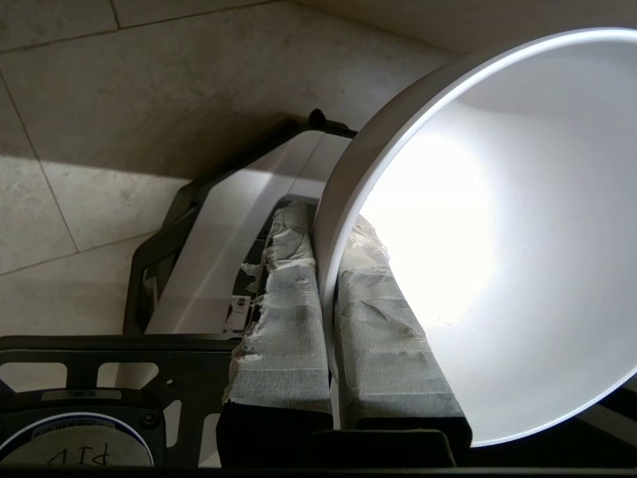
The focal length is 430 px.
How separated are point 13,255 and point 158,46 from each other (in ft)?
1.404

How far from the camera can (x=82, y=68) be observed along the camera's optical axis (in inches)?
24.99

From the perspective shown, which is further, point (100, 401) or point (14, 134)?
point (14, 134)

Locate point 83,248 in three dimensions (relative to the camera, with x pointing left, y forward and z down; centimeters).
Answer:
(41.7, 73.5, 1.7)

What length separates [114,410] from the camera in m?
0.271

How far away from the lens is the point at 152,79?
679mm

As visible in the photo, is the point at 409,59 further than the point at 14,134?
Yes

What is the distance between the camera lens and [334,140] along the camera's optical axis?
574 mm

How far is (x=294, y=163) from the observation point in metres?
0.569

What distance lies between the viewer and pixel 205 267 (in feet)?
1.894

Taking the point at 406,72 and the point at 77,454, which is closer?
the point at 77,454

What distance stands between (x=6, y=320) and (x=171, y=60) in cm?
54.3

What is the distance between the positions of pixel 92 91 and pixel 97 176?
13.7cm

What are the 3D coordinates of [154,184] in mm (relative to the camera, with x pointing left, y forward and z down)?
(289, 741, -95)

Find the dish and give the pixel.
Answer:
[522, 232]

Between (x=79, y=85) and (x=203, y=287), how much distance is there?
1.238 feet

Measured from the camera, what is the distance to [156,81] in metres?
0.683

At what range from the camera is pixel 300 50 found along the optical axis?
751 millimetres
